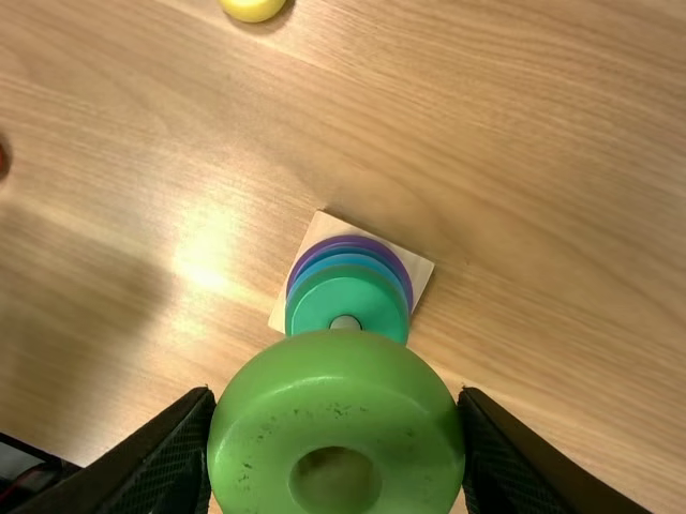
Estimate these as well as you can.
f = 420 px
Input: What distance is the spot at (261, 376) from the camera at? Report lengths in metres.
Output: 0.081
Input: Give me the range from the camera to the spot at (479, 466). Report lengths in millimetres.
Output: 79
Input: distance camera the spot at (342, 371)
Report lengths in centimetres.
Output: 7.6
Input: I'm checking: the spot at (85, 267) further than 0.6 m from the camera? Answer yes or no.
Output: No.
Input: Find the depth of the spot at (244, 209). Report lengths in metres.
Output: 0.286
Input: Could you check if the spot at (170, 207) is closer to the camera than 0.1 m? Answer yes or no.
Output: No.
